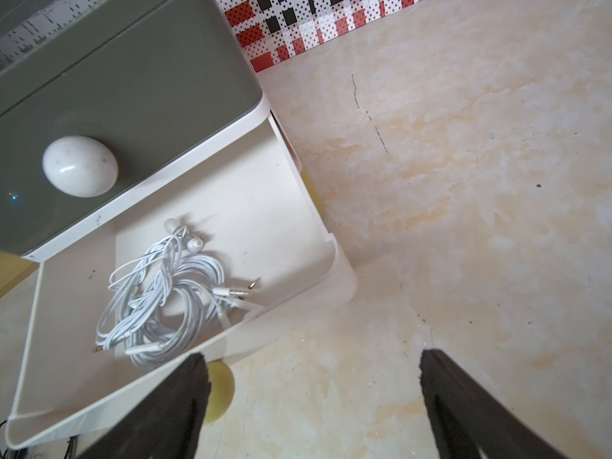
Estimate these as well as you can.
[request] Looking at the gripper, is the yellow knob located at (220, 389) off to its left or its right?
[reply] Left.
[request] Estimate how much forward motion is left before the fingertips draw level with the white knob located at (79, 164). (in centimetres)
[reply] 6.2 cm.
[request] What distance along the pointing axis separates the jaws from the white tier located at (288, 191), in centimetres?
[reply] 13.9 cm.
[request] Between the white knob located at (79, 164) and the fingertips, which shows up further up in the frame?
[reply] The white knob located at (79, 164).
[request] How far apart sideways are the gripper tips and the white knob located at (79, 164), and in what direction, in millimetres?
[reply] Left: 115 mm.
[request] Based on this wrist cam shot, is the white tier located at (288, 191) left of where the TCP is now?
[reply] Yep.
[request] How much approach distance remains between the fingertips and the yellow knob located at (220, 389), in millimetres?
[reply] 23 mm.
